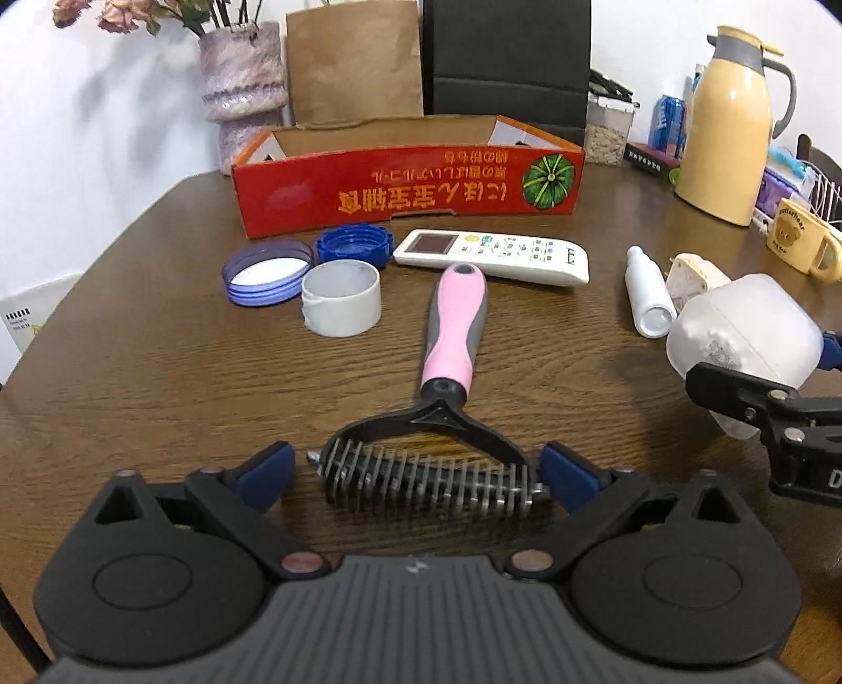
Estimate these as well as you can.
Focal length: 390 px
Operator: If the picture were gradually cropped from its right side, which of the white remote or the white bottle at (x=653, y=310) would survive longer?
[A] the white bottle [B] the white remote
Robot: B
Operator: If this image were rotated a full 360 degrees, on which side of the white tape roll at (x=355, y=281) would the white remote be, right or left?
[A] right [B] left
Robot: A
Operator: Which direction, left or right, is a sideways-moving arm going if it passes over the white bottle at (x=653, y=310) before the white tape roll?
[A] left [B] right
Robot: A
